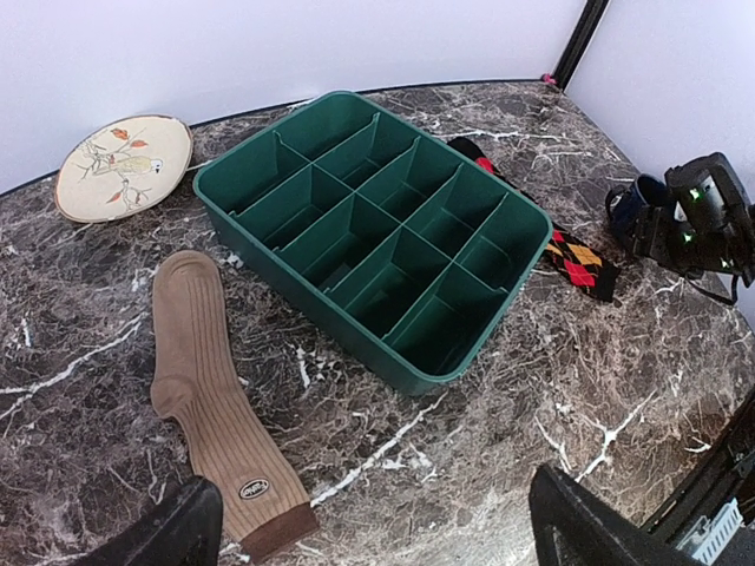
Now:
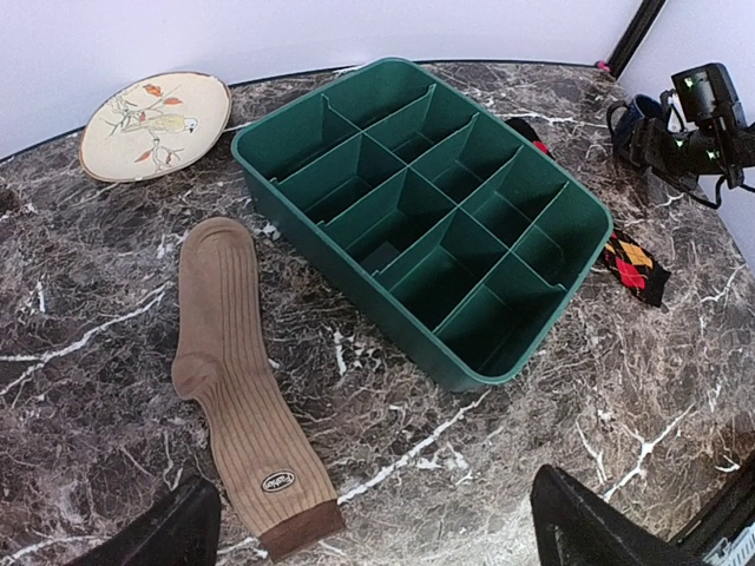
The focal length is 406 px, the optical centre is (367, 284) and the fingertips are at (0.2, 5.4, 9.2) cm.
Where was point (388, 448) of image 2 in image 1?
[354, 452]
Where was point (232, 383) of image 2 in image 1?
[207, 401]
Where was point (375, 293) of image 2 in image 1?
[331, 311]
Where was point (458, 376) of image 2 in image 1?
[412, 380]
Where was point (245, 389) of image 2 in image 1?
[219, 406]
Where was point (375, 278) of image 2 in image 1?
[329, 297]
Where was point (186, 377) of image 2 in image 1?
[165, 398]
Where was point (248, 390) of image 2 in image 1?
[221, 407]
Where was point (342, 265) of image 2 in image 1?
[299, 288]
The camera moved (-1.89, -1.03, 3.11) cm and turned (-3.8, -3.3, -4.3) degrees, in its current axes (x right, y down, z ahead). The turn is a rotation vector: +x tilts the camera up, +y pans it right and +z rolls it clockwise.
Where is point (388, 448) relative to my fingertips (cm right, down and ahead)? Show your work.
Match in image 1: (354, 452)
Lens distortion: small
Without the rotation = (354, 452) rotated by (3.8, 3.3, 4.3) degrees = (366, 421)
Shift in y = 421 - 448 = -27 px
Pixels from centre = 421 - 284 = 137 px
Depth = (focal length * move down - pixels from centre * move ahead) / shift = (406 * (-1.03) - 137 * 3.11) / (-27) = (-418.18 - 426.07) / (-27) = -844.25 / (-27) = 31.3 cm
Right of the camera ~ 1.7 cm
Down from the camera ~ 13.4 cm
Offset = (right, down, depth) - fingertips = (1.7, 13.4, 31.3) - (0.2, 5.4, 9.2) = (1.5, 8.0, 22.1) cm
Between the fingers? no
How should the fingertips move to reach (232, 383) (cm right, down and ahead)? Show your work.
Match in image 1: (207, 401)
Lens distortion: too large to triangulate
Depth by eye ~ 31.6 cm
Right of the camera ~ -11.1 cm
Down from the camera ~ 8.2 cm
Offset = (right, down, depth) - fingertips = (-11.1, 8.2, 31.6) - (0.2, 5.4, 9.2) = (-11.3, 2.8, 22.4) cm
Between the fingers? no
